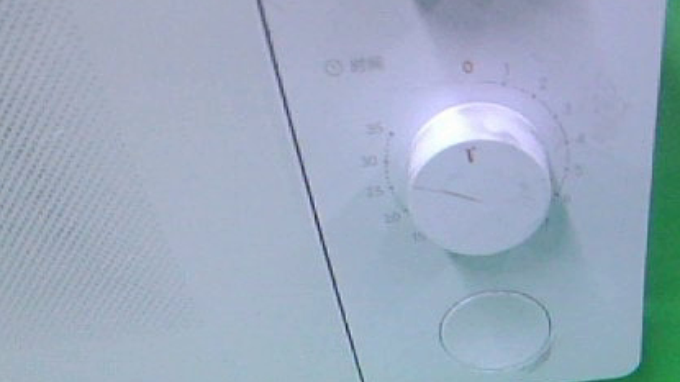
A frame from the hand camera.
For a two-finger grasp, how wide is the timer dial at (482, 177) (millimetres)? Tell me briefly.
The timer dial at (482, 177) has a width of 35 millimeters.
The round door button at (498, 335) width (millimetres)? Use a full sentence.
The round door button at (498, 335) has a width of 35 millimeters.
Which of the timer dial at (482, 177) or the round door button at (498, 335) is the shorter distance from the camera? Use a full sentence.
Out of the timer dial at (482, 177) and the round door button at (498, 335), closest to the camera is the timer dial.
